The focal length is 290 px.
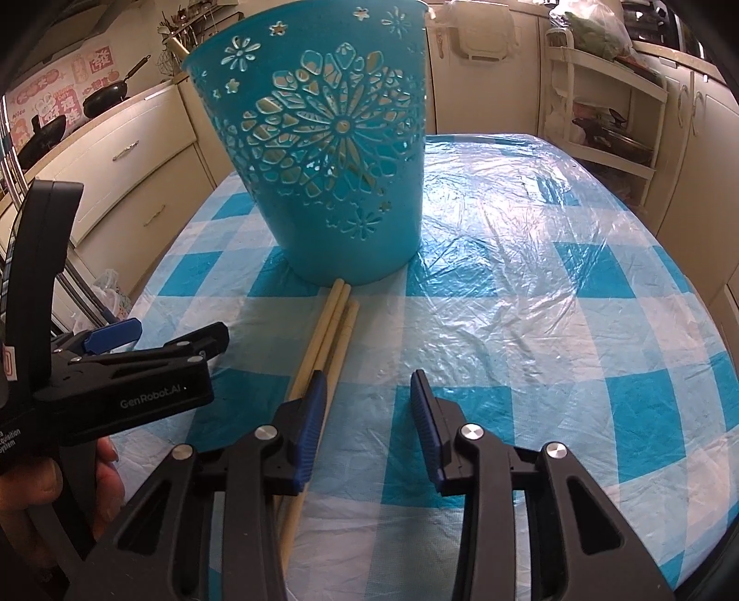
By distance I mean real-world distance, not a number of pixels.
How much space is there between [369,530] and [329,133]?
16.2 cm

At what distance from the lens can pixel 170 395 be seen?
0.286ft

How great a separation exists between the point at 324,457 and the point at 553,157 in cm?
39.3

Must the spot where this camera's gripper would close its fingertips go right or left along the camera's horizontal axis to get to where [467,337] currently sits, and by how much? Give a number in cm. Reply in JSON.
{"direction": "right", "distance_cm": 5.0}

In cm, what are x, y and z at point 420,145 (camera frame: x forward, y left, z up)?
(13.0, -2.7, 8.6)

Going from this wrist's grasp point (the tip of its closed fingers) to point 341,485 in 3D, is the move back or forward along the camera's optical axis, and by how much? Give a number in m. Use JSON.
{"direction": "back", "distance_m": 0.026}

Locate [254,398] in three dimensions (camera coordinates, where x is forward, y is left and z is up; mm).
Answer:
(137, 61, -47)

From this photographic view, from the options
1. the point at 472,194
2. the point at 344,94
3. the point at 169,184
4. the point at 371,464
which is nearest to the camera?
the point at 344,94

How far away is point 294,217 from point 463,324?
4.15 inches

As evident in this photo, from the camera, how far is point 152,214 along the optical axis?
35.65 inches

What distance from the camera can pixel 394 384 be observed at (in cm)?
13.2

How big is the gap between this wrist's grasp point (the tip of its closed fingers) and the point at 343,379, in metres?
0.016

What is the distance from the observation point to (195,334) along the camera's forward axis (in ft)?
0.439

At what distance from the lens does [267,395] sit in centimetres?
13.8

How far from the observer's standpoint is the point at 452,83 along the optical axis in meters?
0.678

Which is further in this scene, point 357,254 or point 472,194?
point 472,194

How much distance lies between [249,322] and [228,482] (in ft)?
0.434

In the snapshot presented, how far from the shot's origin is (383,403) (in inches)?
4.98

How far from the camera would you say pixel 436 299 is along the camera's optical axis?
0.162 m

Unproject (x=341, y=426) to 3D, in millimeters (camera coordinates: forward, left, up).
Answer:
(122, 13, -53)

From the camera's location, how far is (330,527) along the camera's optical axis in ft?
0.297

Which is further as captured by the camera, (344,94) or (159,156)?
(159,156)

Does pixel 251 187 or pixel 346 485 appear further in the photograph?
pixel 251 187

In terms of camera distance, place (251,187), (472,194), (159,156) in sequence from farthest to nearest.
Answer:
(159,156), (472,194), (251,187)

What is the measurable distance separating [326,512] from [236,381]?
3.44 inches

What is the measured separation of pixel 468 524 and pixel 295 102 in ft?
0.467

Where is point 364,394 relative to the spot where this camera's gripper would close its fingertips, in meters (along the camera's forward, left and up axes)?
(0.002, 0.003, -0.004)
